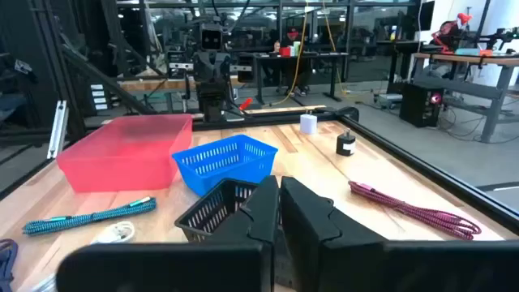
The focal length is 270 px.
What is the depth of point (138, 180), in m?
0.446
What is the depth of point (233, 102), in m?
0.777
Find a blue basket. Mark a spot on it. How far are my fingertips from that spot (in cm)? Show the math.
Where the fingertips would meet: at (284, 188), depth ≈ 10.9 cm
Blue basket: at (200, 161), depth ≈ 48.5 cm
Ahead = object depth - fingertip depth = 48.5 - 10.9 = 37.6 cm
Right of the fingertips ≈ -11.6 cm
Down from the fingertips ≈ 1.3 cm
Total distance = √(ahead² + right² + down²) = √(37.6² + (-11.6)² + 1.3²) = 39.4 cm
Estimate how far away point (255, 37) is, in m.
4.410
